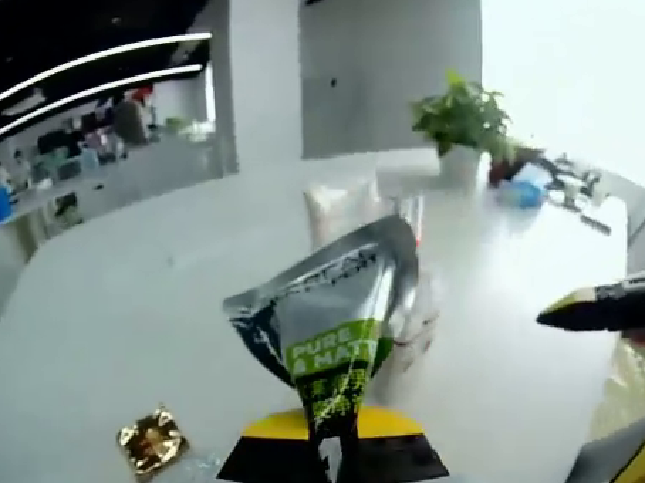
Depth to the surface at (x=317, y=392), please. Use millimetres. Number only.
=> 91
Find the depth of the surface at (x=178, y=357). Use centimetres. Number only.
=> 29.1
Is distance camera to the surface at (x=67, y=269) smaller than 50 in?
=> yes
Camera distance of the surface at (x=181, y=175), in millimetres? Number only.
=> 1078
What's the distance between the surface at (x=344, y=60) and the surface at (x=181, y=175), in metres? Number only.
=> 2.435
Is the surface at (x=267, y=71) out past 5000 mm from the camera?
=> no
